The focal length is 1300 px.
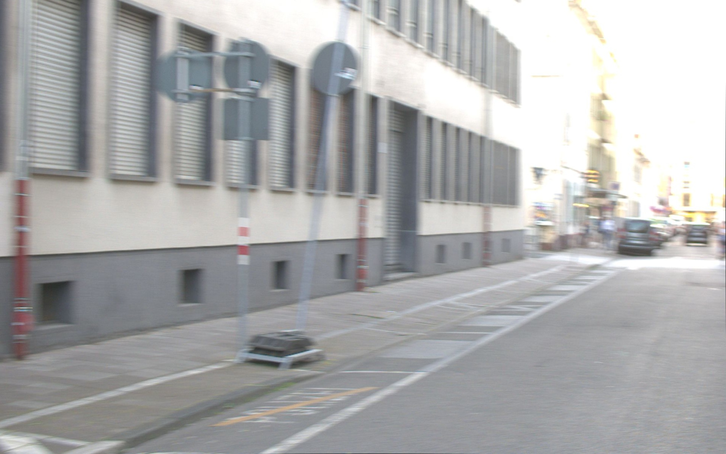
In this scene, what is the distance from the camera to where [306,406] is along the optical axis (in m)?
10.4

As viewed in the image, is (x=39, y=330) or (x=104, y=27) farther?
(x=104, y=27)

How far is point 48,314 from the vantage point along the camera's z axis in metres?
13.1

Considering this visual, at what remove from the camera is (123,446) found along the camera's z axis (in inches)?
342

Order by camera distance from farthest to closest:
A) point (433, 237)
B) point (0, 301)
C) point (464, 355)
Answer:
point (433, 237)
point (464, 355)
point (0, 301)

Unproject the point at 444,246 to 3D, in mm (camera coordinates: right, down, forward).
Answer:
(2047, 575, 31727)

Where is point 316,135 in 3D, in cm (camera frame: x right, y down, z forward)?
(-73, -143, 2145)

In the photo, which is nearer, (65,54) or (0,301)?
(0,301)

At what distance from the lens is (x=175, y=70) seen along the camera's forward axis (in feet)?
46.1

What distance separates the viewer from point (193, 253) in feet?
54.1

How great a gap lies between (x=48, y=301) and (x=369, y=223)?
1210 cm

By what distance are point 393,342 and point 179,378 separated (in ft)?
15.7

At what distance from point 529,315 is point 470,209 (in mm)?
14570

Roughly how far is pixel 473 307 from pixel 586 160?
43.7m

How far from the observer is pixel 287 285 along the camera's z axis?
66.7 ft

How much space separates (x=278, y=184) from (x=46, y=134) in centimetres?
678

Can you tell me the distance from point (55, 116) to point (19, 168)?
116cm

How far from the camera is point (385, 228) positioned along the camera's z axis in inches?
1019

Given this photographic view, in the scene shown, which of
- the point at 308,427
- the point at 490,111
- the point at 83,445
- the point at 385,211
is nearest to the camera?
the point at 83,445

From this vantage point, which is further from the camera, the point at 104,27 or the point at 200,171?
the point at 200,171

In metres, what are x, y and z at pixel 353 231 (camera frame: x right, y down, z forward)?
(-0.13, 0.16, 23.64)

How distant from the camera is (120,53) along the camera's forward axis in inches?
567

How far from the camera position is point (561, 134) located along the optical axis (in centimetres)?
5926
